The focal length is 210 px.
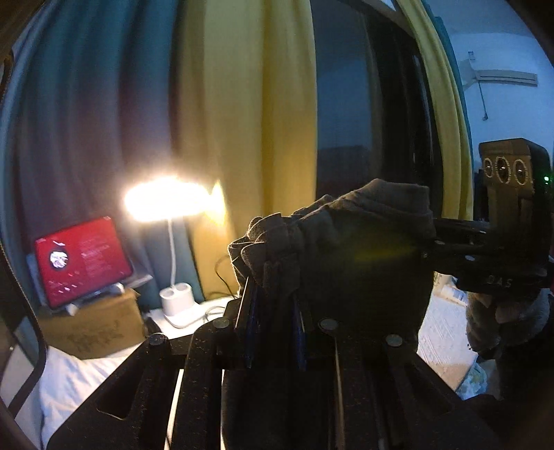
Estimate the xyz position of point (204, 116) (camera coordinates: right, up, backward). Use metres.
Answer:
(-0.154, 0.241, -0.393)

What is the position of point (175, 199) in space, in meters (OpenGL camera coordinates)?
(-0.212, 0.062, -0.409)

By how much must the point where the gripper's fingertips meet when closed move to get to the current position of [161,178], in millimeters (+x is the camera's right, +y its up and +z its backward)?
(-253, 148, -285)

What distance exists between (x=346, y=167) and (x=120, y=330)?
1069mm

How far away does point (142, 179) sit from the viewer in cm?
39.6

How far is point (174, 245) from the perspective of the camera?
0.484 metres

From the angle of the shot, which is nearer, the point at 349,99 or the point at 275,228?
the point at 275,228

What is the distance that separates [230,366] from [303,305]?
0.136ft

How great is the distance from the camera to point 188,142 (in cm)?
41.5

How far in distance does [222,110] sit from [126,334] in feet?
1.816

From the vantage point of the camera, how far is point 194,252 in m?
0.532

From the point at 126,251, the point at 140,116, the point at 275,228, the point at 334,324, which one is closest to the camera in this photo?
the point at 334,324

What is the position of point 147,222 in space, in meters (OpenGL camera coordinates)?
(-0.303, 0.015, -0.438)

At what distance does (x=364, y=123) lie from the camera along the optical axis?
38.96 inches

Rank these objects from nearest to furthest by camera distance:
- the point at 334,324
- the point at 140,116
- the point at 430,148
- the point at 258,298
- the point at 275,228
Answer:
the point at 334,324 < the point at 258,298 < the point at 275,228 < the point at 140,116 < the point at 430,148

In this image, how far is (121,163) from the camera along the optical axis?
1.186ft

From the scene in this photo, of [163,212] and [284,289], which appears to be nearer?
[284,289]

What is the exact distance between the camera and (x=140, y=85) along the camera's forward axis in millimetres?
312

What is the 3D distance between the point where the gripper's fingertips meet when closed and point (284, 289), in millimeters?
26

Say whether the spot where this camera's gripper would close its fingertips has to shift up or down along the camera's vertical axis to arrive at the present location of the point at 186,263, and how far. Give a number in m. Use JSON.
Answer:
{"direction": "down", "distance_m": 0.058}

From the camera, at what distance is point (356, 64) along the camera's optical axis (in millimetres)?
873

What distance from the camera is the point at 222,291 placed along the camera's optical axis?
0.602 meters

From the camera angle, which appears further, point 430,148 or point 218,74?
point 430,148

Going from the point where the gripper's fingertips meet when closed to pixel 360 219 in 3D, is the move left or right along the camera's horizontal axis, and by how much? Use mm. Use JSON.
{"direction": "right", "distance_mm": 54}

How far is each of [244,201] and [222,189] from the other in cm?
8.2

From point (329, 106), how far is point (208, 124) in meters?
0.788

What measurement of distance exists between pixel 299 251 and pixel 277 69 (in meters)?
0.544
